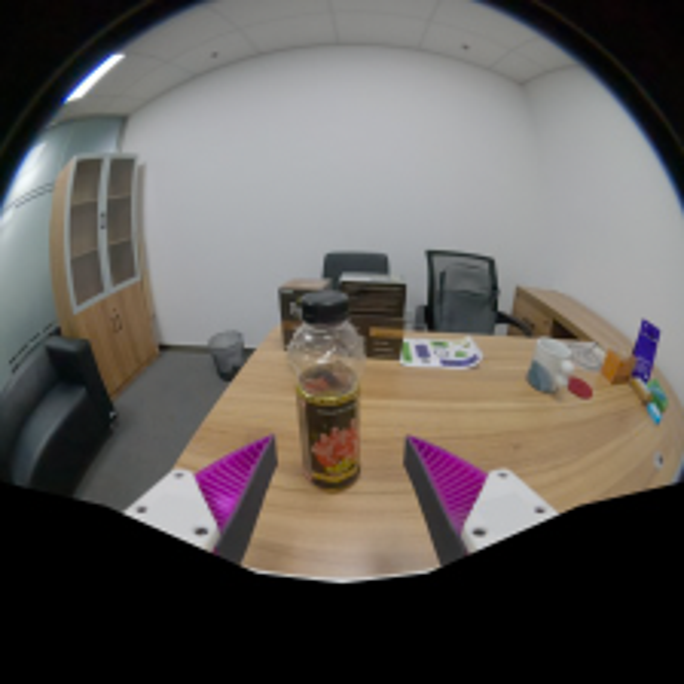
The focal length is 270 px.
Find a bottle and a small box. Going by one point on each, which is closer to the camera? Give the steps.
Bottle: at (325, 355), depth ≈ 21.9 cm
Small box: at (291, 294), depth ≈ 54.8 cm
Comparison: 21.9 < 54.8
Closer: bottle
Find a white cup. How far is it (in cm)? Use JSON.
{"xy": [551, 355], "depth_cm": 40.9}
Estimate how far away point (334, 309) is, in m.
0.21
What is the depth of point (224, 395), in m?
0.46
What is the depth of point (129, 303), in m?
1.58
